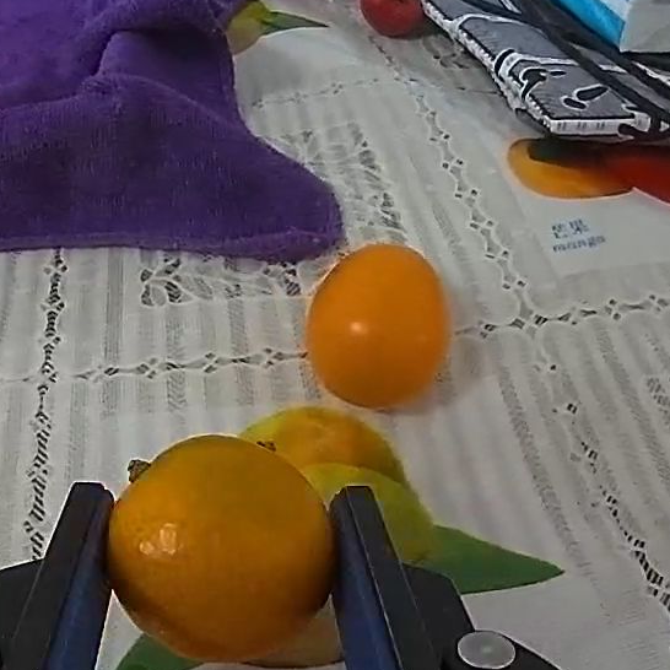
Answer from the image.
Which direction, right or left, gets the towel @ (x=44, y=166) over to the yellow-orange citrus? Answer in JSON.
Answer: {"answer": "right"}
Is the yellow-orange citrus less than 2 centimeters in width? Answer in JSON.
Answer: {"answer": false}
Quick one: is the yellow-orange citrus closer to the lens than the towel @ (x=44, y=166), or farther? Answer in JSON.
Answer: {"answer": "closer"}
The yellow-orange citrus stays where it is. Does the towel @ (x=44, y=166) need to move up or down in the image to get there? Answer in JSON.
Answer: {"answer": "down"}
